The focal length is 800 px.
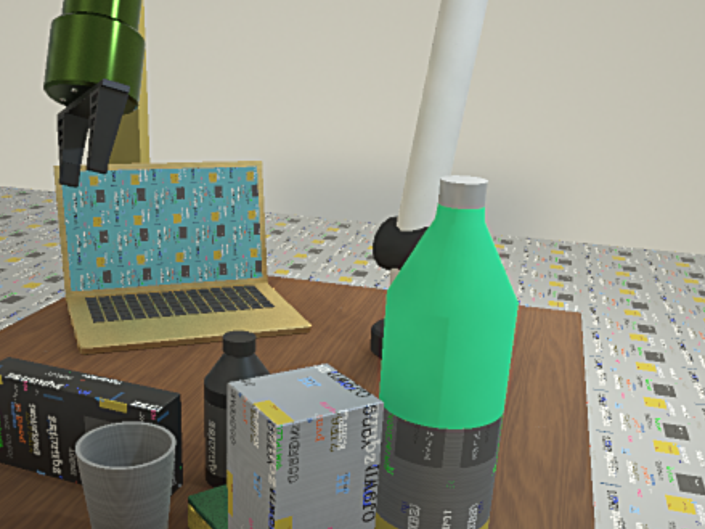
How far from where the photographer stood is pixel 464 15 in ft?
3.18

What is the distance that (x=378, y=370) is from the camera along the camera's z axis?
1.01 meters

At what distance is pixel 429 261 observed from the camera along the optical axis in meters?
0.52

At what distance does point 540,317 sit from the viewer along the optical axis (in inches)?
48.92

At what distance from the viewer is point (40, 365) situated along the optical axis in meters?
0.74

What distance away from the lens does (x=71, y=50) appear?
2.248ft

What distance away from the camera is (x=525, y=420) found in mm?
896

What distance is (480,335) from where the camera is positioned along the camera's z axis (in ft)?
1.68
